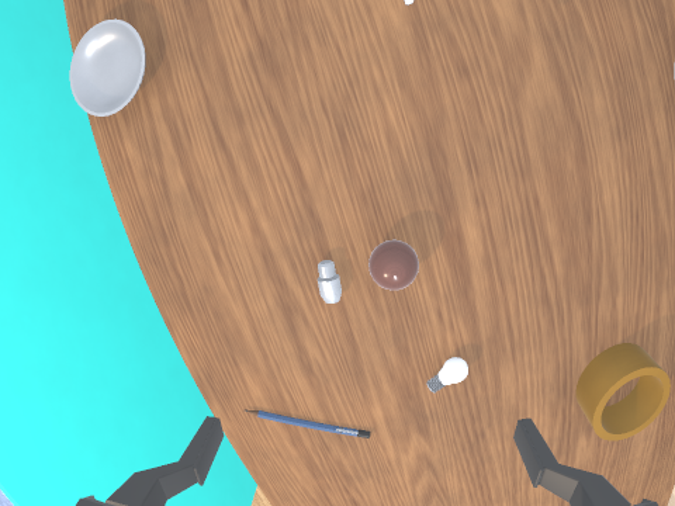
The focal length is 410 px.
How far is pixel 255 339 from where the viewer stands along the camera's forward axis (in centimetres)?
38.1

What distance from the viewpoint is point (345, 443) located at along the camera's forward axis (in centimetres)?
41.3

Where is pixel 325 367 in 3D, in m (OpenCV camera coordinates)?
(-0.012, 0.109, 0.383)

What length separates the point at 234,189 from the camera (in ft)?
1.106

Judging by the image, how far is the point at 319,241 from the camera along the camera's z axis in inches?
13.53

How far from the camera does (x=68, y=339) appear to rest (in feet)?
1.943

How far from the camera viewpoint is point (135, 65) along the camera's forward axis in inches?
12.05

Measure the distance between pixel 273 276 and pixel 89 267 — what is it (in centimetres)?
53.4

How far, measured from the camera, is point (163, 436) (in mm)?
754

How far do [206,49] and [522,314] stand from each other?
36.0 cm

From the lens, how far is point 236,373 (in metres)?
0.397

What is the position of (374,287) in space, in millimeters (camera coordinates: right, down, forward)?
(32, 30, 352)

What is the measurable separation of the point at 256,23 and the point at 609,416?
516 mm

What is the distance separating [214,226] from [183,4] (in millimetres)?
198
